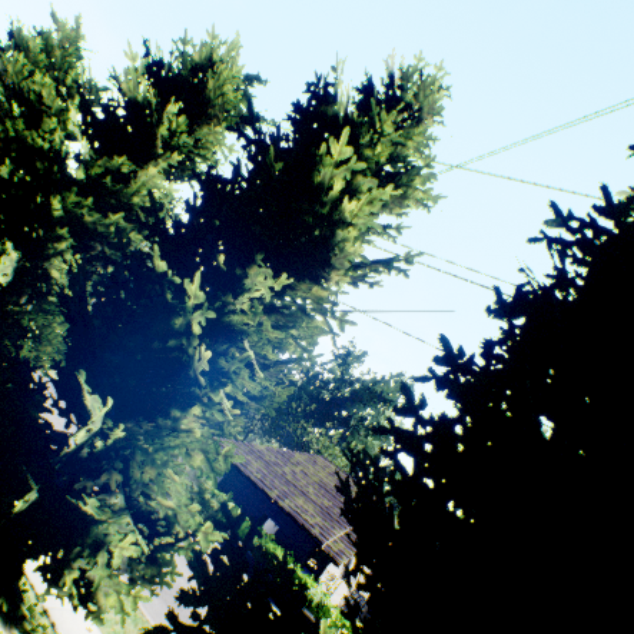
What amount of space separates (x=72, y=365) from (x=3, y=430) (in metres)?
1.34

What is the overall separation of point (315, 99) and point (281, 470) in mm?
24967

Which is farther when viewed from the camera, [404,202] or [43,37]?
[43,37]

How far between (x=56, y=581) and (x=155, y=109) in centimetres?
987

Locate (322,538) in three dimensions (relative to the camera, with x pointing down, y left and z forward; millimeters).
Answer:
(11988, -316, 23821)

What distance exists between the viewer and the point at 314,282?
25.3ft

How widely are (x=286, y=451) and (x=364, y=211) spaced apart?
26769 mm

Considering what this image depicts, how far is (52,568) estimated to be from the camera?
200 inches

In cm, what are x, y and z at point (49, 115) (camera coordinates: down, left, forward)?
(-619, 826, 1411)

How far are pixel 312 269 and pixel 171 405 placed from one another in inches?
124

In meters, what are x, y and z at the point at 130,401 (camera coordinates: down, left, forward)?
(1.17, 2.58, 6.08)

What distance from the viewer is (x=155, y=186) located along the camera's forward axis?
34.6ft

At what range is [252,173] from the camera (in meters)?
7.28

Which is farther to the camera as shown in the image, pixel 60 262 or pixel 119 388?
pixel 60 262

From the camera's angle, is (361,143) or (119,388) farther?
(361,143)

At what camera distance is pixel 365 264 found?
8.20 meters

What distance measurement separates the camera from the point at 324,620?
6116 millimetres

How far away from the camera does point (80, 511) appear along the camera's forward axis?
500 centimetres

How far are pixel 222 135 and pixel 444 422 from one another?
9.88 m

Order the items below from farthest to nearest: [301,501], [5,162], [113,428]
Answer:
1. [301,501]
2. [5,162]
3. [113,428]

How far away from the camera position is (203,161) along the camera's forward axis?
11647 mm

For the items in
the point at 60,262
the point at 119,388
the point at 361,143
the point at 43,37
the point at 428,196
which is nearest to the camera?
the point at 119,388

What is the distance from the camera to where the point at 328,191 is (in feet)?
23.6
